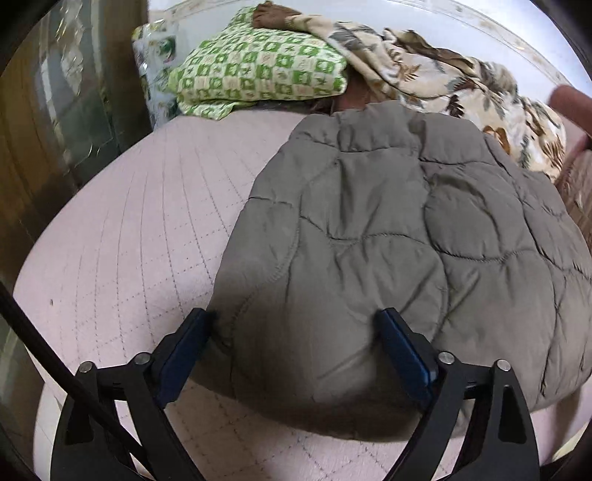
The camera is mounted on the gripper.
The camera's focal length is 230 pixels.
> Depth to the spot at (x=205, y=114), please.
The distance from the camera to the spot at (x=205, y=114) comes out to 0.523m.
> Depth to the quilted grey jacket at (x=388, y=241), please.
The distance from the camera to the quilted grey jacket at (x=388, y=241) comes out to 0.125m.
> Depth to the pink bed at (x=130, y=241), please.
The distance from the camera to the pink bed at (x=130, y=241) comes out to 0.226m.
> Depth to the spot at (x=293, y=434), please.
The distance from the camera to the spot at (x=293, y=434) comes out to 0.112m.
